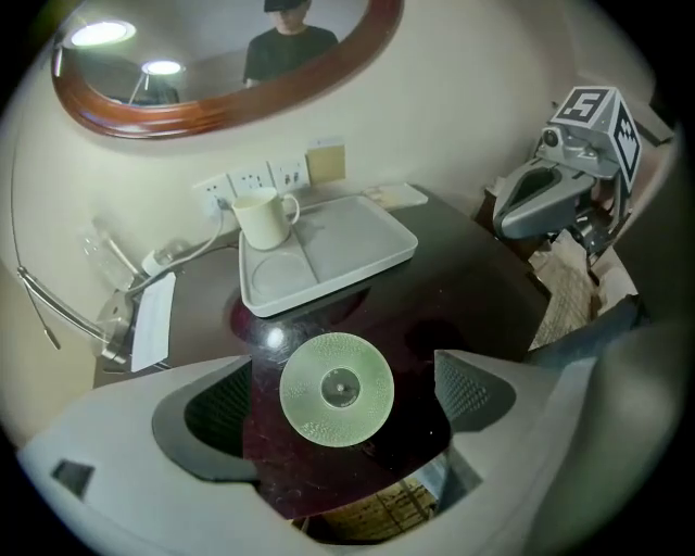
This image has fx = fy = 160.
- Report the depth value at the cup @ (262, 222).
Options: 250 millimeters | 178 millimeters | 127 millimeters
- 250 millimeters
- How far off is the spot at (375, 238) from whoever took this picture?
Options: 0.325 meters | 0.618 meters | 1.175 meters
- 0.325 meters
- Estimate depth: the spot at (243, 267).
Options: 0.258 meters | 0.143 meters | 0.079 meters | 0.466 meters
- 0.258 meters
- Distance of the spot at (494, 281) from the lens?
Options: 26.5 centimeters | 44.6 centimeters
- 26.5 centimeters
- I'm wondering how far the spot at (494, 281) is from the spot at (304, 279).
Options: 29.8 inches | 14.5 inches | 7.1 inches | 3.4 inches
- 14.5 inches
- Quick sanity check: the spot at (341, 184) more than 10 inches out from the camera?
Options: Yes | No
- Yes
